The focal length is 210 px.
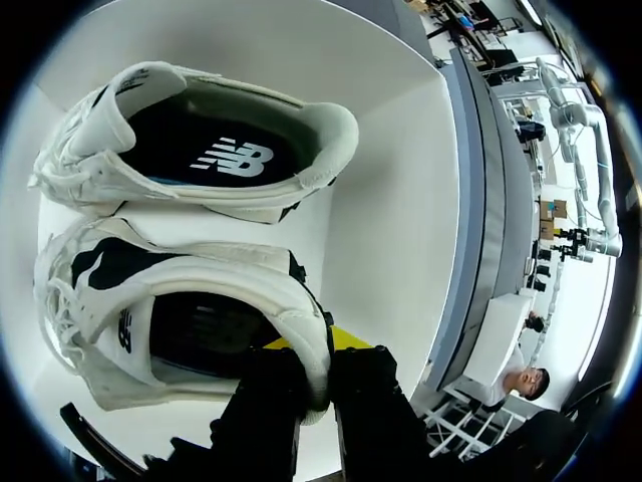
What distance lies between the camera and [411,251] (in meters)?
0.123

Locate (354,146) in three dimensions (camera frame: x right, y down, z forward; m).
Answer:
(0.018, -0.052, 0.100)

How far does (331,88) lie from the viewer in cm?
13.9

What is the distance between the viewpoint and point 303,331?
0.272 ft

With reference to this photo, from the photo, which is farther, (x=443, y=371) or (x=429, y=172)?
(x=443, y=371)

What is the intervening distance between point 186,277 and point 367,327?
13.3cm

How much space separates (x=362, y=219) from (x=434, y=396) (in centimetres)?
360.9

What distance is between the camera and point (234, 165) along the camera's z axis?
138 mm

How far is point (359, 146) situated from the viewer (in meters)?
0.182

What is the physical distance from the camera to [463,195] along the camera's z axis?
483 mm

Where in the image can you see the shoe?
(171, 320)

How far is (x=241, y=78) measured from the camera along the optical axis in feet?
0.403

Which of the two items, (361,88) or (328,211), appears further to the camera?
(328,211)

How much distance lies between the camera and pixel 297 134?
13.6 cm

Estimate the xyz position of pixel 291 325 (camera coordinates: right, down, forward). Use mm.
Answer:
(-11, 33, 82)

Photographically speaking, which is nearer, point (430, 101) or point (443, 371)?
point (430, 101)

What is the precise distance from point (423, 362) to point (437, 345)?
0.567 meters

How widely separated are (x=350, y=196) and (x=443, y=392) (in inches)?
154.72
